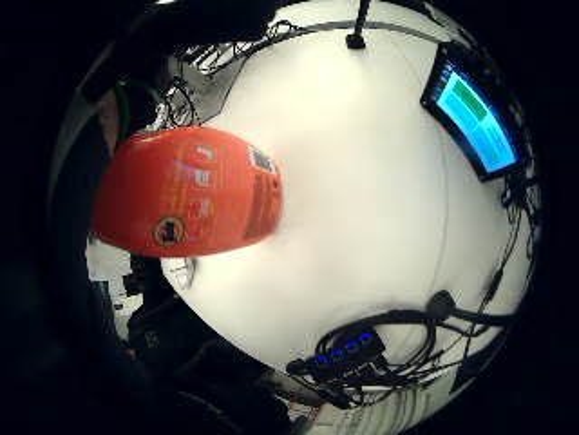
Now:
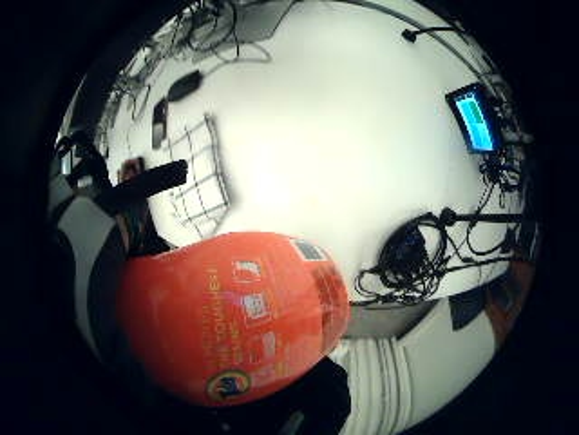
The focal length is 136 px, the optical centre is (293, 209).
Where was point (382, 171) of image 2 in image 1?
[311, 253]
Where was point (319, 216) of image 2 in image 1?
[253, 294]
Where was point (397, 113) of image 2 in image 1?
[331, 163]
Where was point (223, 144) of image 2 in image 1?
hidden
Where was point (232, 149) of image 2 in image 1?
hidden
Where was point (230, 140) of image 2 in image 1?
hidden
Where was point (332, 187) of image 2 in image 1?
[258, 269]
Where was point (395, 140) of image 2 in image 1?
[328, 207]
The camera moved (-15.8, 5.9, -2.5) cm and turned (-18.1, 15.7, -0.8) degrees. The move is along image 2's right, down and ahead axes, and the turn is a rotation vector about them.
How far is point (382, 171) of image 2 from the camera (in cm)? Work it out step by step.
Match in image 1: (311, 253)
Lens distortion: too large to triangulate
Estimated depth ≈ 18.1 cm
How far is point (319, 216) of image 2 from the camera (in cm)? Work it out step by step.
Match in image 1: (253, 294)
Lens distortion: too large to triangulate
Estimated depth ≈ 21.8 cm
